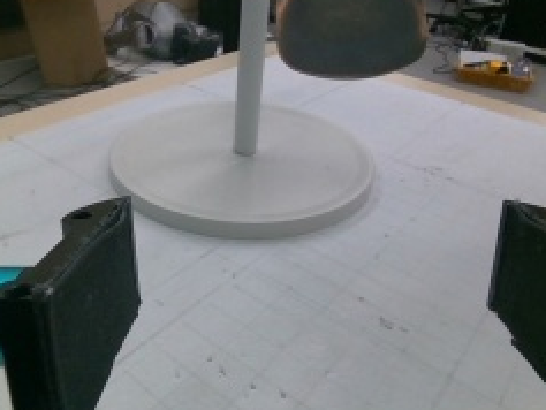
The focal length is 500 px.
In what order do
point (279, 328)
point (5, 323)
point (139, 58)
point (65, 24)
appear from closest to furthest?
point (5, 323) → point (279, 328) → point (65, 24) → point (139, 58)

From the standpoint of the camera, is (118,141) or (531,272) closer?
(531,272)

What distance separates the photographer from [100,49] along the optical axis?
2.26 m

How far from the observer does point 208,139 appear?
41.8cm

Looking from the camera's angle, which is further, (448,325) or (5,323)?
(448,325)

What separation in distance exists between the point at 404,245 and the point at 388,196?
6.0 centimetres

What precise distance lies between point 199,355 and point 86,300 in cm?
17.5

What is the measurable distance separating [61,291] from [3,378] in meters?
0.19

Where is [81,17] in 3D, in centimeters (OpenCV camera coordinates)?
(-83.0, -81.5, 214.9)

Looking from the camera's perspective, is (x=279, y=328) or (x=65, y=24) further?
(x=65, y=24)

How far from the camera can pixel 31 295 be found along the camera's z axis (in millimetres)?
65

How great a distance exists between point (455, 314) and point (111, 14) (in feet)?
10.04

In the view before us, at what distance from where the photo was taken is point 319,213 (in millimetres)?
334

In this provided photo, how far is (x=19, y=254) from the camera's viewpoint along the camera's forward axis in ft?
0.96

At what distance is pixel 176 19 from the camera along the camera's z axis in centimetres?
257.7

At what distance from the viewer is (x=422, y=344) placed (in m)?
0.26

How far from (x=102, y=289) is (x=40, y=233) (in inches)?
10.10

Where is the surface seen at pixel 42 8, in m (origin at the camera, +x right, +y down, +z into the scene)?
(-0.959, -0.819, 2.055)

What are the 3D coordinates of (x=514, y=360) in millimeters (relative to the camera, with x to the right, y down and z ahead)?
(122, 79, 253)

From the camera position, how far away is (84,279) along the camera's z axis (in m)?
0.08

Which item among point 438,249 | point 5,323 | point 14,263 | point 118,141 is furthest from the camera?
point 118,141

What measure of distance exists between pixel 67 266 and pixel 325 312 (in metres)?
0.21

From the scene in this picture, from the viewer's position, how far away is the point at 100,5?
281.8 centimetres
